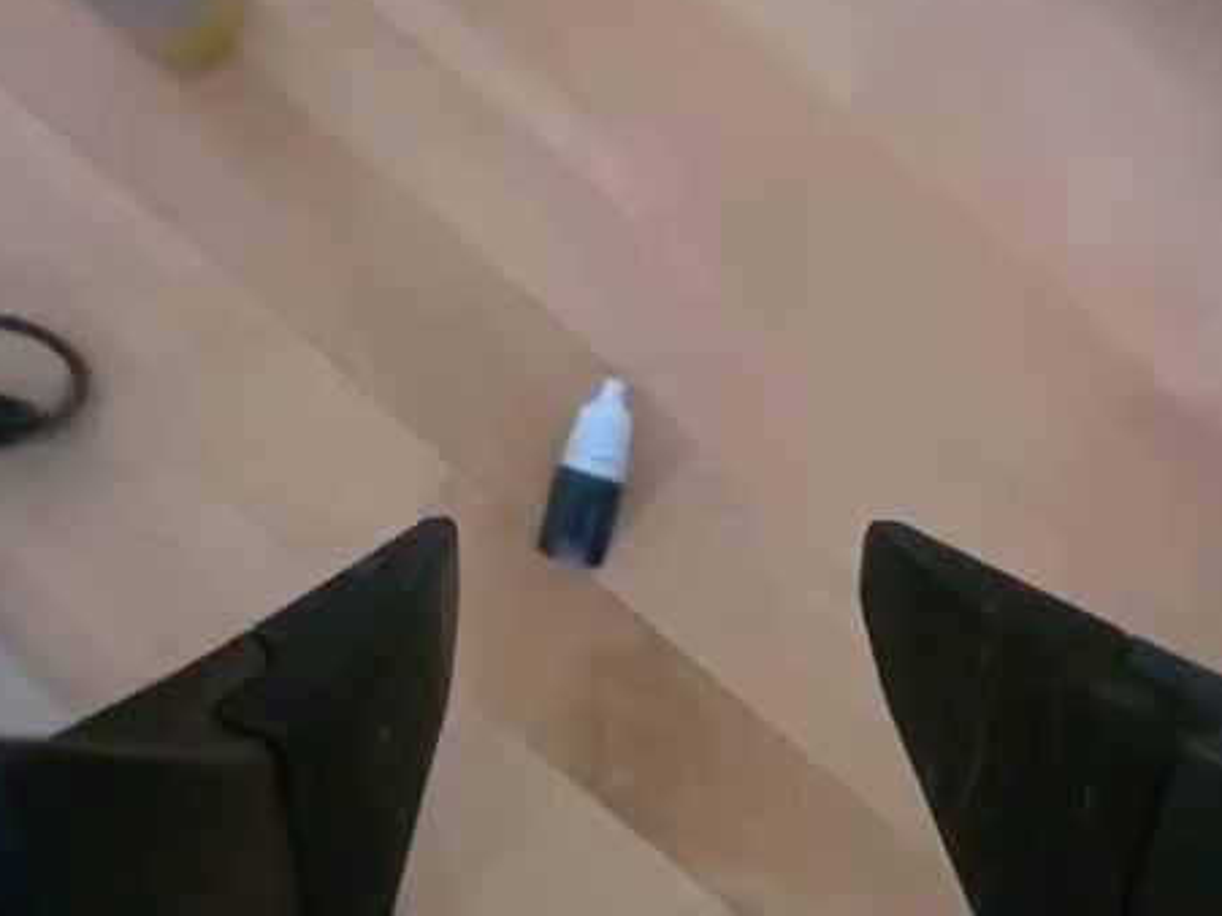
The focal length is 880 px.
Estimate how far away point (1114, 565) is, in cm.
22.9
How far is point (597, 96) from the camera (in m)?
0.232
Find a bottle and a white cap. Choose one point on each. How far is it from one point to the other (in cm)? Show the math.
Bottle: at (581, 510), depth: about 22.3 cm
White cap: at (600, 440), depth: about 22.4 cm
Offset across the image: about 1.8 cm
Depth offset = 22.4 - 22.3 = 0.1 cm
Straight-line distance = sqrt(offset across the image^2 + depth offset^2) = sqrt(1.8^2 + 0.1^2) = 1.8 cm
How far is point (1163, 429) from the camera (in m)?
0.228
